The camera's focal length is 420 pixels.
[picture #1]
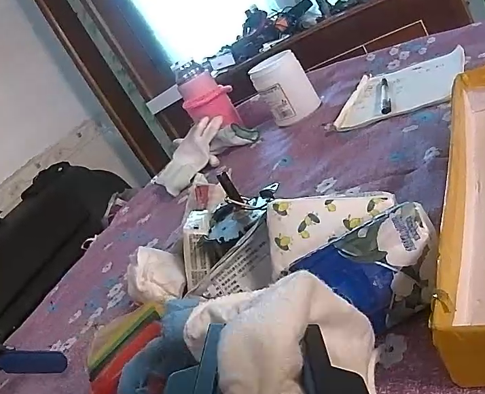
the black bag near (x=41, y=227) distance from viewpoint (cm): 145.3
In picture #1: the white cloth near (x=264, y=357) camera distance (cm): 9.4
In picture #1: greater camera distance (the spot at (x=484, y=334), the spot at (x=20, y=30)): spot at (x=20, y=30)
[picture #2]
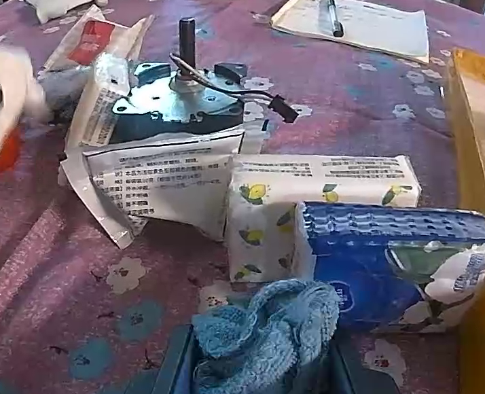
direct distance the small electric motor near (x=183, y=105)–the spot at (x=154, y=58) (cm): 19.6
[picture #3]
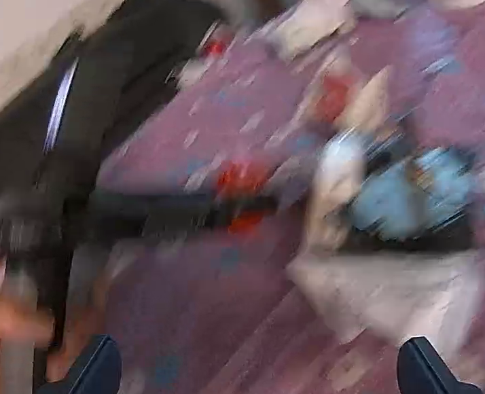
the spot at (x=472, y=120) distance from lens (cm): 27.5
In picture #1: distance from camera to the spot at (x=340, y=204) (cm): 22.7
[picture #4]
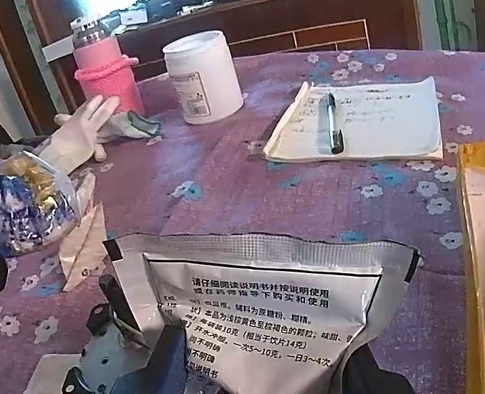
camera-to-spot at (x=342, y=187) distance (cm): 33.7
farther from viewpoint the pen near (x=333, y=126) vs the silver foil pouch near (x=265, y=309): pen
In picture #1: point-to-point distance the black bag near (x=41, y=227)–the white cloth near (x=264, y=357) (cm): 156.4
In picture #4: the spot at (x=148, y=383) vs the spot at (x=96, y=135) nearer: spot at (x=148, y=383)
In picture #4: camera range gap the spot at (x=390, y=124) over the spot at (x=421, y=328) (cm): 20.4
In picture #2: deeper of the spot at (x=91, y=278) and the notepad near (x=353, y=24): notepad near (x=353, y=24)
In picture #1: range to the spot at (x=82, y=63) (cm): 174.3
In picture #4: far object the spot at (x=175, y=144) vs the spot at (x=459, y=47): spot at (x=459, y=47)
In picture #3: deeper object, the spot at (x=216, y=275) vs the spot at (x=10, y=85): spot at (x=10, y=85)
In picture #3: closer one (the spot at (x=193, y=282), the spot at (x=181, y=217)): spot at (x=181, y=217)
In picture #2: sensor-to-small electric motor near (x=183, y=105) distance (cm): 18.8
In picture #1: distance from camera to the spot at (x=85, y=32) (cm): 175.8
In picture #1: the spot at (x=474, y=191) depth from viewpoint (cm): 25.4
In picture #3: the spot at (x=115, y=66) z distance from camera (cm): 20.1
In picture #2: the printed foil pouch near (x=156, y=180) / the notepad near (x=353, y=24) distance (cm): 37.6
